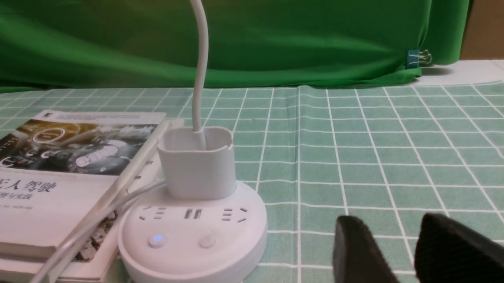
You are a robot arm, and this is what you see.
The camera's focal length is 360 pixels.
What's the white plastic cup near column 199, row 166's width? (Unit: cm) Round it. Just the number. 7
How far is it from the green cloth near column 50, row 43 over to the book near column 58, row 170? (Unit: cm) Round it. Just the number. 39
